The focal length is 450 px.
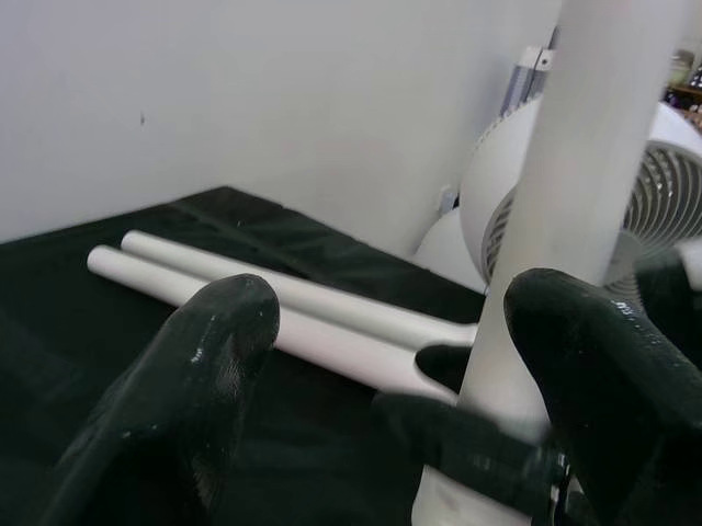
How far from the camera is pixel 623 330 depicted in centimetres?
6.8

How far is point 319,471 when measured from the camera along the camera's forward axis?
306 mm

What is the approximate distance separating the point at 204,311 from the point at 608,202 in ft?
0.434

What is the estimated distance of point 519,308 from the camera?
0.314 feet

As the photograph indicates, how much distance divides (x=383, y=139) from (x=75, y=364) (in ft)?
2.119

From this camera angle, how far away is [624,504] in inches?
2.58

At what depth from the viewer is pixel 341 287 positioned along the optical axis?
0.525 meters

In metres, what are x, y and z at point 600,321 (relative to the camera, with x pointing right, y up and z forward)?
(0.039, -0.009, 0.071)

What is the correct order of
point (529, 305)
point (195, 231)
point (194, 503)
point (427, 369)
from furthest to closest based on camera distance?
1. point (195, 231)
2. point (427, 369)
3. point (529, 305)
4. point (194, 503)

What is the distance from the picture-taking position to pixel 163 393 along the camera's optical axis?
59 mm

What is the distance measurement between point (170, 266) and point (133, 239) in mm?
62

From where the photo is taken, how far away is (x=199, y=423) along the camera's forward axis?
2.36 inches

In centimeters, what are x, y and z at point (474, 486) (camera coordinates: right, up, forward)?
(3.7, -7.1, 14.1)

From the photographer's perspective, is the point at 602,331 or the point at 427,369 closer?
the point at 602,331

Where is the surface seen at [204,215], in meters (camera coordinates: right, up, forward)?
(-0.204, 0.063, 0.600)

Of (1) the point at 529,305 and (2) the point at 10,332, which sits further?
(2) the point at 10,332

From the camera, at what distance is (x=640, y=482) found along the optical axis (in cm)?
6.3

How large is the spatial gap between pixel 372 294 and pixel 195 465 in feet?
1.525

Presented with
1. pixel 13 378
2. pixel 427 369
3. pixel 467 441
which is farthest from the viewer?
pixel 13 378

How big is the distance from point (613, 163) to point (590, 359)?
3.82 inches

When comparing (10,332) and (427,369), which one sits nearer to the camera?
(427,369)

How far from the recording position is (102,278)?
0.453 meters

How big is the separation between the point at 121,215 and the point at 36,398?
0.246 m
